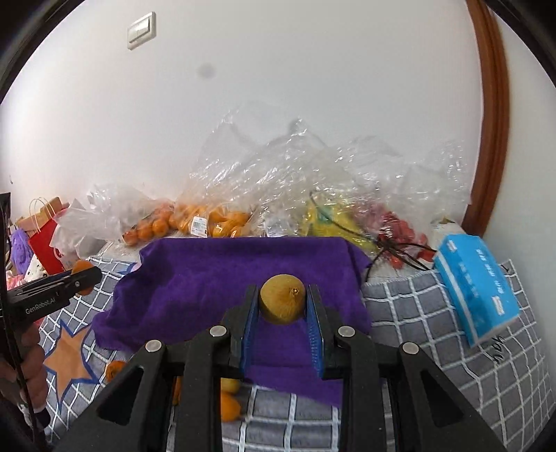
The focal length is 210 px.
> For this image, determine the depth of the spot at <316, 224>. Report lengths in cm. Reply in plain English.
Its depth is about 34.6 cm.
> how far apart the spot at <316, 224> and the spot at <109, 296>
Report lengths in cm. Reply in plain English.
About 39.8 cm apart.
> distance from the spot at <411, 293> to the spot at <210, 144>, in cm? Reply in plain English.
The distance is about 39.7 cm.
